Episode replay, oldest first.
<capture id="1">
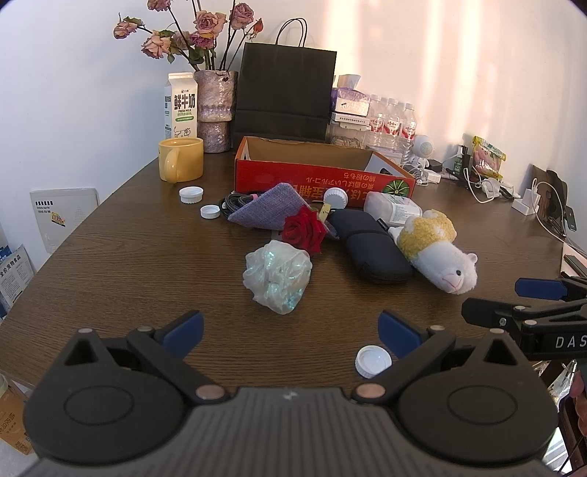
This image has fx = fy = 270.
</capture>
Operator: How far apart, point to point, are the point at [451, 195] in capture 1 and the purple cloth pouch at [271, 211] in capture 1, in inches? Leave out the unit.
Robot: 23.9
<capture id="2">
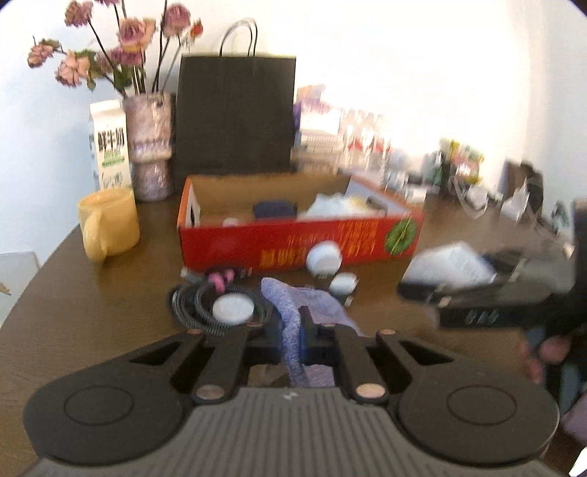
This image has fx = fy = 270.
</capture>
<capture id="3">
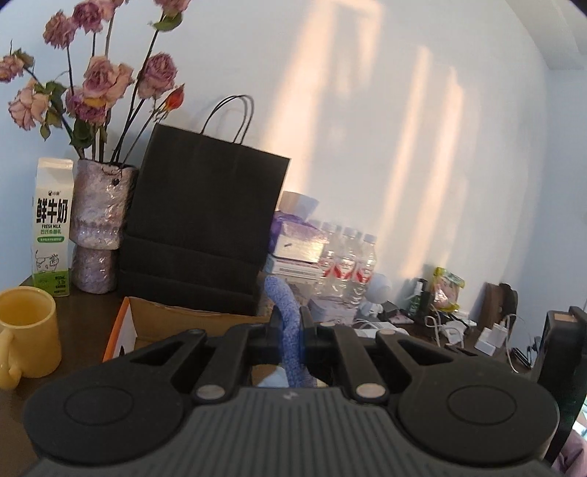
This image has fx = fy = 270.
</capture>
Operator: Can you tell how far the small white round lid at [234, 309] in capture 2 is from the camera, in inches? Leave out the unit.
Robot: 10.0
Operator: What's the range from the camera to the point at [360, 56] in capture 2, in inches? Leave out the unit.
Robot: 24.9
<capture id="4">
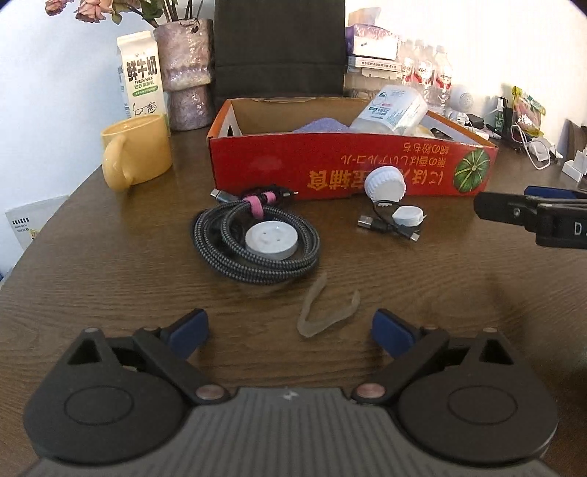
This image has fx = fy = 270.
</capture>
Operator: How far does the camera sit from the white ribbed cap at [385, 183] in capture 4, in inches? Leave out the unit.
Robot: 9.6
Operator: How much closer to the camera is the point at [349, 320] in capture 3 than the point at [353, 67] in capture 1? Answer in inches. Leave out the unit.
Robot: 4.9
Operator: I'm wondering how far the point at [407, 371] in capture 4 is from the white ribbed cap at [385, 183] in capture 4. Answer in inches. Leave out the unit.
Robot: 8.2
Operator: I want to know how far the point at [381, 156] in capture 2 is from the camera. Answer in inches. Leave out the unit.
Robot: 29.0
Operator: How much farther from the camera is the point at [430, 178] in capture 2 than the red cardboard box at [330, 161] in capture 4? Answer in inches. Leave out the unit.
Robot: 23.9
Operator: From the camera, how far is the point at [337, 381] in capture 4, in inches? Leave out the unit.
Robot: 5.2
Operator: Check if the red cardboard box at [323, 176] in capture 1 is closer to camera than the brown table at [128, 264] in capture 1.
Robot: no
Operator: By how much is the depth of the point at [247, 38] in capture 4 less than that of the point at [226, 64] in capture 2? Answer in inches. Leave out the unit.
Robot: 2.8
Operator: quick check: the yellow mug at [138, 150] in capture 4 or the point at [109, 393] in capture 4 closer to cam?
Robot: point at [109, 393] in capture 4
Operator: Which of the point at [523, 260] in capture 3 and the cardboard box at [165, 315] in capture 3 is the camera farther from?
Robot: point at [523, 260] in capture 3
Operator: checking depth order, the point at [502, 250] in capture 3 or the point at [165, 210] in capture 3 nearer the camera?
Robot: point at [165, 210] in capture 3
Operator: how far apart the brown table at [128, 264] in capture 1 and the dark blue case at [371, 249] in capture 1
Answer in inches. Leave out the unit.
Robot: 11.3
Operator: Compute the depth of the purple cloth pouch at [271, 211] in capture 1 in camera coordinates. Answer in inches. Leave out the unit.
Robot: 13.1
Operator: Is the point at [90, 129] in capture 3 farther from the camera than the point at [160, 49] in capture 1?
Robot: no
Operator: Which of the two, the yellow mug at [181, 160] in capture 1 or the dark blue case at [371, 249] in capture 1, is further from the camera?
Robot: yellow mug
